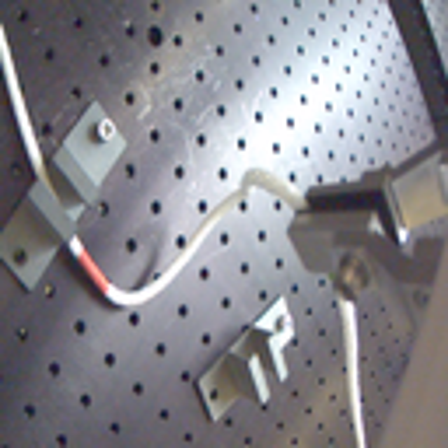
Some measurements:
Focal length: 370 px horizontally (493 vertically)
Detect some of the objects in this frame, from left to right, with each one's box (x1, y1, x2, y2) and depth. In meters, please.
- gray metal bracket: [0, 102, 126, 290]; 0.175 m
- white cable: [0, 24, 56, 196]; 0.176 m
- gray clamp block: [0, 182, 74, 290]; 0.183 m
- gray clamp block: [49, 102, 126, 220]; 0.200 m
- gray metal bracket: [200, 298, 294, 420]; 0.271 m

